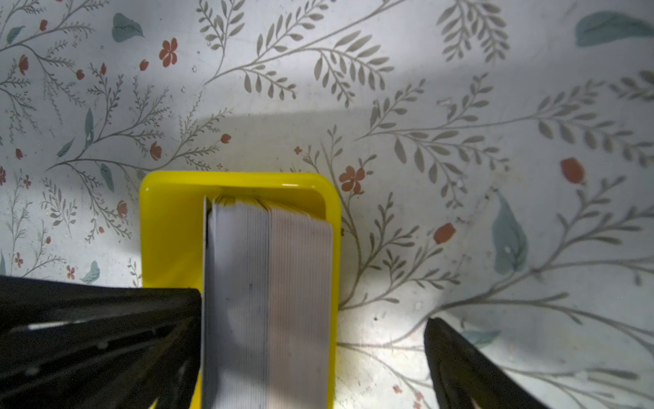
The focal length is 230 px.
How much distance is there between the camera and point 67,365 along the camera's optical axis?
72 mm

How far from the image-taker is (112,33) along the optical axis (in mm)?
164

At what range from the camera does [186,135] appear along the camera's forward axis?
14.8 centimetres

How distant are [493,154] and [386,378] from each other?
11.2 centimetres

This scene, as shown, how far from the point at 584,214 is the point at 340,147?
0.329 ft

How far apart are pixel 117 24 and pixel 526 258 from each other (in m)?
0.276

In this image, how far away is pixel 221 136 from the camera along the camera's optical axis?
139 mm

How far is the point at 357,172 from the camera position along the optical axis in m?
0.115

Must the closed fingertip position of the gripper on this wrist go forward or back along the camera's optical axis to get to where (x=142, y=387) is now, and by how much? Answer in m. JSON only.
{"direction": "back", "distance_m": 0.032}

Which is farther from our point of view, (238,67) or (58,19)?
(58,19)

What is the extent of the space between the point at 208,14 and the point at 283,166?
0.325 feet

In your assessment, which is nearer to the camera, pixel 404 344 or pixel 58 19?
pixel 404 344

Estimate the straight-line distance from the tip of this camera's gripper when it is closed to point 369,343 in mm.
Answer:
41

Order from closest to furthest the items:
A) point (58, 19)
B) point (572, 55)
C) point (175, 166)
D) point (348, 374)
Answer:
point (572, 55) < point (348, 374) < point (175, 166) < point (58, 19)

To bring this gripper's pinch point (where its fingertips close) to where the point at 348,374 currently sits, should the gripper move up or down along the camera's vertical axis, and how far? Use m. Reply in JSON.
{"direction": "down", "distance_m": 0.037}

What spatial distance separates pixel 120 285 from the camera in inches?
6.99

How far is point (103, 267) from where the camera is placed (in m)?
0.183

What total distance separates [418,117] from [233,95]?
0.336ft

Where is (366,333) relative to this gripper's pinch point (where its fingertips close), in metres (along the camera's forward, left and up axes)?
(0.023, -0.027, -0.014)

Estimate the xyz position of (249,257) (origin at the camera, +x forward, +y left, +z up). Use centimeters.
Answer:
(8.3, 2.4, -2.0)

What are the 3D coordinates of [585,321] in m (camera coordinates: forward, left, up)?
(0.090, -0.106, -0.045)

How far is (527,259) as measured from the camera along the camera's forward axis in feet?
0.310

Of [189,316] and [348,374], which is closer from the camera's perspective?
[189,316]

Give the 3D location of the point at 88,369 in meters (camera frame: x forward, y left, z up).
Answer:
(0.097, 0.097, -0.067)

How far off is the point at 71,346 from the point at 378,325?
0.118 metres

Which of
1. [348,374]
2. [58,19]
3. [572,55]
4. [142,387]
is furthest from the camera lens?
[58,19]

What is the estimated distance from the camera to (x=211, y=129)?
141 millimetres
